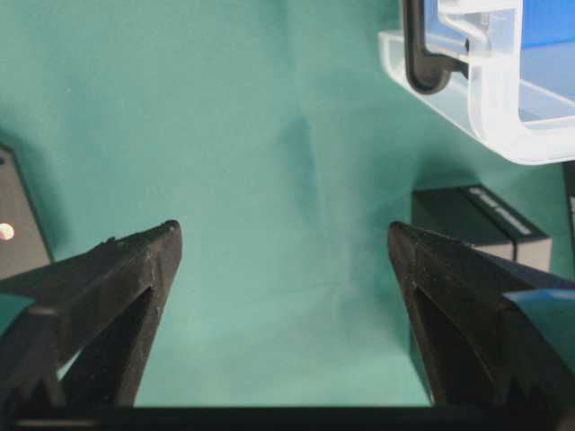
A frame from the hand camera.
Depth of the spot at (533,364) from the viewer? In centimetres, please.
9 cm
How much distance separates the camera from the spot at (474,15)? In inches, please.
8 in
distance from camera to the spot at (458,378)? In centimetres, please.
13 cm
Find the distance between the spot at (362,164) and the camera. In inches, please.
15 in
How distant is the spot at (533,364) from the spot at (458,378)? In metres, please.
0.04 m
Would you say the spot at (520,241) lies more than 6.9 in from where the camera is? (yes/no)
yes
